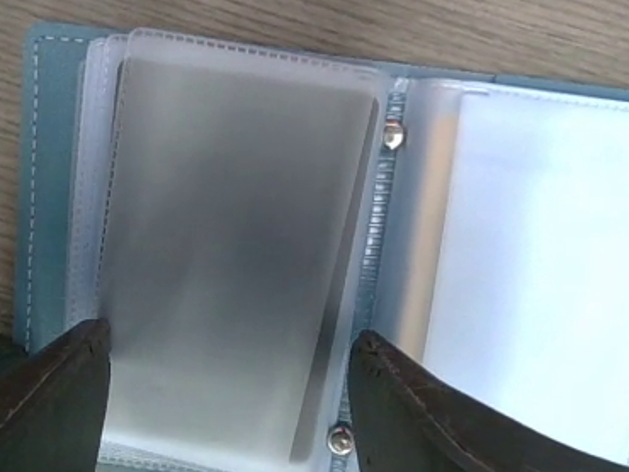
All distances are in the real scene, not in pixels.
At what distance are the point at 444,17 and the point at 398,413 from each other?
8.9 centimetres

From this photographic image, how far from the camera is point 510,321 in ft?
0.493

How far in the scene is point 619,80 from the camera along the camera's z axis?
0.508 ft

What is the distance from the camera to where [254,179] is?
0.140 meters

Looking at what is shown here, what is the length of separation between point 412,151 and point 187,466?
9.0 centimetres

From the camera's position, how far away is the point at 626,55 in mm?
154

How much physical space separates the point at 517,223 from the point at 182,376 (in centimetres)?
8.0

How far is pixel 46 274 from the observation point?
14.9cm

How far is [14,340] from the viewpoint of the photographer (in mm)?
151

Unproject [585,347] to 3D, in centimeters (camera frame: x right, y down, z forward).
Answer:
(6.0, 2.5, 15.3)

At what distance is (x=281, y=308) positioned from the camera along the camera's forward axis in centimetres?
14.6

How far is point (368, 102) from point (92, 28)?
62mm

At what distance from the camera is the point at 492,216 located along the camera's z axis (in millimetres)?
146

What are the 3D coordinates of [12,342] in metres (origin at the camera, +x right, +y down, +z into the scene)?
(-0.072, 0.025, 0.151)

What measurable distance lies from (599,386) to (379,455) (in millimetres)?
65

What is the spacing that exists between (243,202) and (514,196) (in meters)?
0.057

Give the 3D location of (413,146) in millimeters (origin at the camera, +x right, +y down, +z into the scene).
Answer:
(21, -19, 145)

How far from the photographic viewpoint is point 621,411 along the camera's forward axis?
0.159m
